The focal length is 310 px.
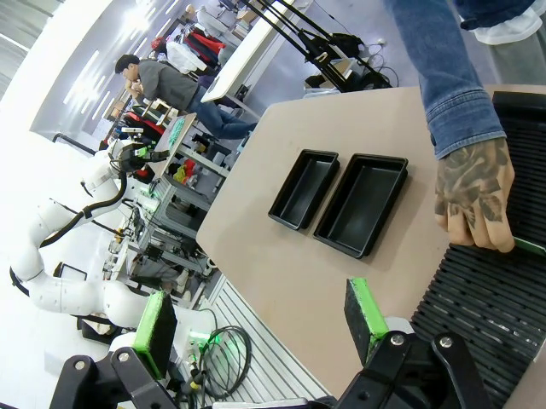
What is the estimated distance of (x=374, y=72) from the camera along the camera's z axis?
6.540 feet

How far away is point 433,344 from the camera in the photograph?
0.293 feet

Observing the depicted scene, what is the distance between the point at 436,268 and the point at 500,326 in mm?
138

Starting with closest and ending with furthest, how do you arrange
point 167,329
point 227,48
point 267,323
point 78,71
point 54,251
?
point 167,329 → point 267,323 → point 54,251 → point 78,71 → point 227,48

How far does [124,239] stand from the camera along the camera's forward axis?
2.610 m

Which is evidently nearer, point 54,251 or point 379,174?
point 379,174

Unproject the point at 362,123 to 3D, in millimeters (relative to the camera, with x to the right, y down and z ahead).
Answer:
(199, -200, 668)

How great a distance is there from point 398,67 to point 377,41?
0.585 meters

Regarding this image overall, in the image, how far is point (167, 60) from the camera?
3.797 m

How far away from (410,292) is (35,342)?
10.408 feet

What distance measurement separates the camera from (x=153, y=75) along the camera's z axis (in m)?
2.335

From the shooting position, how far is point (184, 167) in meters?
4.070

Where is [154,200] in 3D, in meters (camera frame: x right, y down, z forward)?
(-1.017, -0.090, 2.485)

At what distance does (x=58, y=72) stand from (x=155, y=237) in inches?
98.77

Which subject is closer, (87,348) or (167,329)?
(167,329)

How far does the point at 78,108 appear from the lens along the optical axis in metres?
4.837

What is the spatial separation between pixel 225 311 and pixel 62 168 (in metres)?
3.413

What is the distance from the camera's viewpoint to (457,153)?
0.949 ft

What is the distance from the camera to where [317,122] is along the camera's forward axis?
32.39 inches

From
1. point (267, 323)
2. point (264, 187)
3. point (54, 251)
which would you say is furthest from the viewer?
point (54, 251)

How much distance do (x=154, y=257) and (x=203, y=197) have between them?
0.734m

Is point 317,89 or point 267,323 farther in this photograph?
point 317,89

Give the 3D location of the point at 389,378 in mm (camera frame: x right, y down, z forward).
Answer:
(33, 48, 76)
